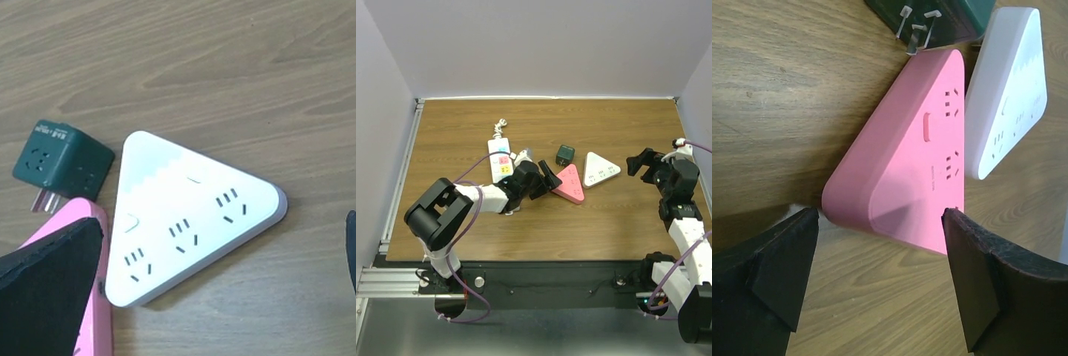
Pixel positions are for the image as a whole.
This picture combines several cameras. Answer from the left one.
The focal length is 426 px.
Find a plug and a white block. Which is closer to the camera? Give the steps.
Plug: at (58, 158), depth ≈ 35.0 cm
White block: at (186, 214), depth ≈ 31.0 cm
Comparison: 31.0 < 35.0
Closer: white block
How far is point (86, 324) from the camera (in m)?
0.316
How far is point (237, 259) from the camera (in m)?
0.321
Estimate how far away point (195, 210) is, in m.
0.308
